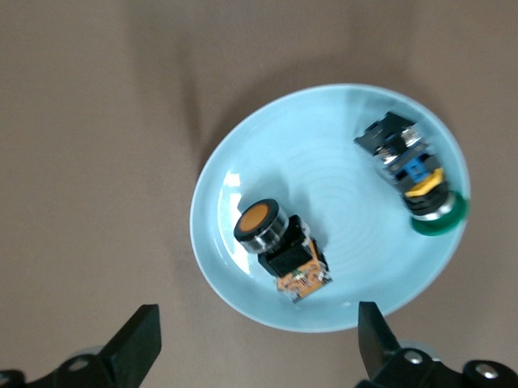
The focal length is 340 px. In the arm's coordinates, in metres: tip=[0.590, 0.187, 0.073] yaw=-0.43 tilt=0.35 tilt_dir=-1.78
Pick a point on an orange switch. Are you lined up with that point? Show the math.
Orange switch: pixel (279, 250)
Where the gripper would land: (258, 250)
Offset right in the picture ≈ 0.013 m
Offset up in the picture ≈ -0.005 m
Picture right, in the arm's axes = (cos(yaw), sin(yaw)) = (cos(-0.43), sin(-0.43)) = (0.909, -0.417)
Picture up, in the arm's axes = (-sin(yaw), cos(yaw)) = (0.417, 0.909)
Move = offset right * picture right + offset up * picture up = 0.013 * (0.909, -0.417) + (-0.005) * (0.417, 0.909) = (0.010, -0.010) m
New position = tip + move = (0.590, 0.187) + (0.010, -0.010) = (0.600, 0.177) m
Length of the move = sqrt(0.010^2 + (-0.010)^2) = 0.014 m
Lined up (within 0.02 m)? 0.014 < 0.02, so yes
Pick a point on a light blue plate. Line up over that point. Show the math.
Light blue plate: pixel (349, 205)
Where the gripper would land: (258, 250)
Offset right in the picture ≈ 0.065 m
Offset up in the picture ≈ 0.009 m
Picture right, in the arm's axes = (cos(yaw), sin(yaw)) = (cos(-0.43), sin(-0.43)) = (0.909, -0.417)
Picture up, in the arm's axes = (-sin(yaw), cos(yaw)) = (0.417, 0.909)
Move = offset right * picture right + offset up * picture up = 0.065 * (0.909, -0.417) + 0.009 * (0.417, 0.909) = (0.063, -0.019) m
New position = tip + move = (0.590, 0.187) + (0.063, -0.019) = (0.653, 0.168) m
Length of the move = sqrt(0.063^2 + (-0.019)^2) = 0.066 m
Lined up before moving (within 0.02 m)? 0.066 >= 0.02, so no
